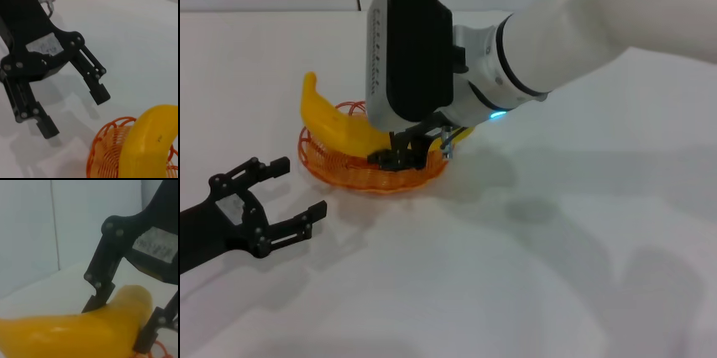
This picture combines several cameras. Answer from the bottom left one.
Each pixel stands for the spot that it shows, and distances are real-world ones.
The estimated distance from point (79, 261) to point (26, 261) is 17 centimeters.
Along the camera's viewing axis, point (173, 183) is 27 centimeters out.
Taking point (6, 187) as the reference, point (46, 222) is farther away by 10 centimeters.
